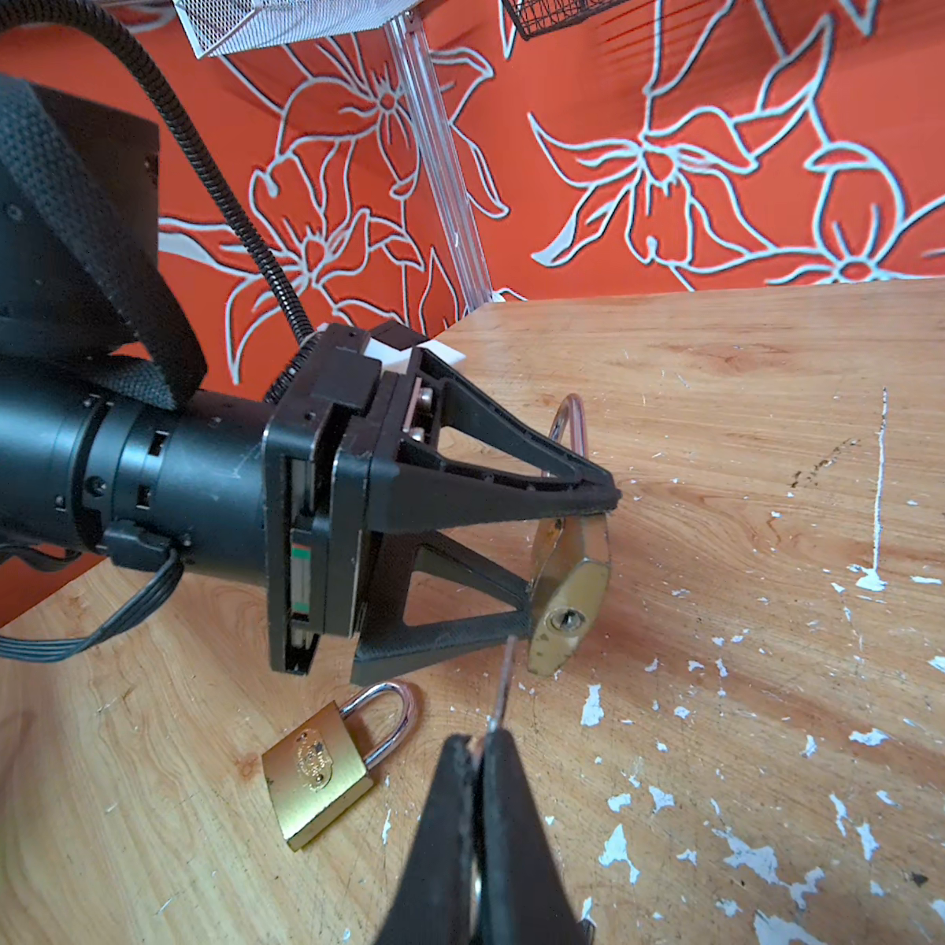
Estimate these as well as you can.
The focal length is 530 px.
[request] Would you say the small padlock at pixel (316, 769) is wider than 2 cm?
a. No b. Yes
[reply] b
[request] I want to know how far the small padlock at pixel (316, 769) is from the camera.
a. 39.9 cm b. 23.5 cm
[reply] b
